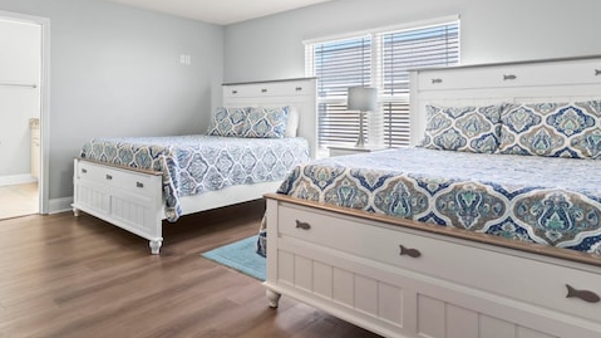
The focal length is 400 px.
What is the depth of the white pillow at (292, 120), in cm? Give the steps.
Opposite edges: (294, 107), (290, 137)
Physical span ≈ 35.7 cm
Span in pixels = sqrt((294 - 290)^2 + (137 - 107)^2) = 30 px
Depth = focal length * physical span / span in pixels = 400 * 35.7 / 30 = 476.0 cm
